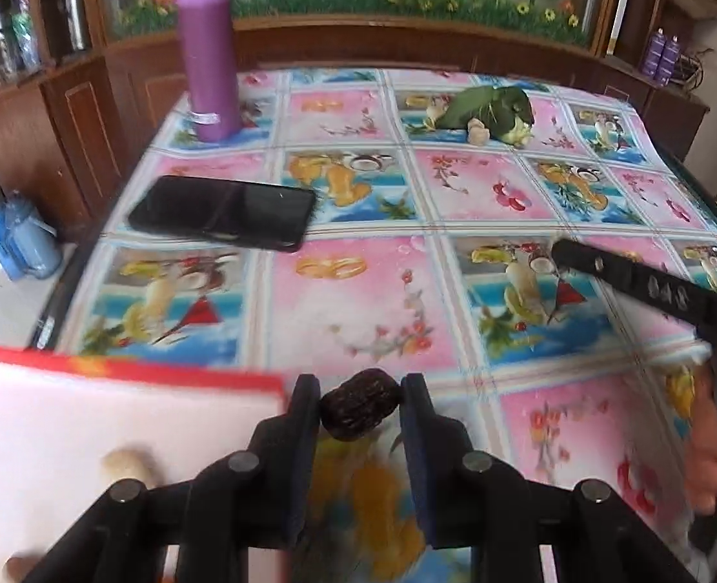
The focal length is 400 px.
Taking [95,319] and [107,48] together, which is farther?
[107,48]

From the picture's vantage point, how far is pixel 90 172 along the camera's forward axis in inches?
47.30

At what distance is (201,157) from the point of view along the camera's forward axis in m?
0.413

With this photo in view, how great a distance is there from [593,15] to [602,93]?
32.1cm

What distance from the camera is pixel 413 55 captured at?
1121mm

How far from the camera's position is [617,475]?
20.0cm

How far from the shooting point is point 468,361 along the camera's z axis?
10.19 inches

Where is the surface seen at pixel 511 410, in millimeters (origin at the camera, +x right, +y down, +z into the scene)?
(98, 77, 234)

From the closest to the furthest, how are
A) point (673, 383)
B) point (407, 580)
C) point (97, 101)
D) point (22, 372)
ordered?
1. point (407, 580)
2. point (22, 372)
3. point (673, 383)
4. point (97, 101)

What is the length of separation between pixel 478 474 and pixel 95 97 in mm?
1532

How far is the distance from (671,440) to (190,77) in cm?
57.6

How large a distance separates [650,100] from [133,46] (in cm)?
186.6

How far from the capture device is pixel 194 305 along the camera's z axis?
0.279m

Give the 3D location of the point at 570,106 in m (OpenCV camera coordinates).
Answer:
(0.346, -0.300, 0.528)

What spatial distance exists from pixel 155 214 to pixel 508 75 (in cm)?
129.8

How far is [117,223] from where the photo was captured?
1.042 ft

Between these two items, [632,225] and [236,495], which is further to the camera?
[632,225]

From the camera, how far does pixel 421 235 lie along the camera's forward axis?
1.098 feet

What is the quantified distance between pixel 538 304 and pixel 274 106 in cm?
41.9

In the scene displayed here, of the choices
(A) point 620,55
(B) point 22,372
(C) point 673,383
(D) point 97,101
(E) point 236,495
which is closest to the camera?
(E) point 236,495

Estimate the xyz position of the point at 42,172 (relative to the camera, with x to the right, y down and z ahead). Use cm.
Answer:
(-119.9, -44.3, 110.2)

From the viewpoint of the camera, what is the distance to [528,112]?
444 millimetres

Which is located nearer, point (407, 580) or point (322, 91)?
point (407, 580)
